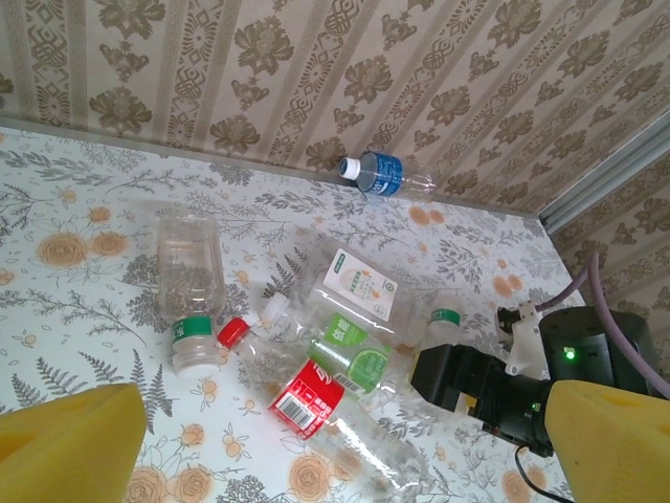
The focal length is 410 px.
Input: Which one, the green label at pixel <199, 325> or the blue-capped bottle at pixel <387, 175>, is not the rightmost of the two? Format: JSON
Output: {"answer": "the green label"}
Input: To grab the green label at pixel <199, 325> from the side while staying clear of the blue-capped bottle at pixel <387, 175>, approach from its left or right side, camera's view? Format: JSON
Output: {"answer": "left"}
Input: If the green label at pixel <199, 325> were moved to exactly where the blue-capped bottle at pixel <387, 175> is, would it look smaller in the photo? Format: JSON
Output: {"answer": "yes"}
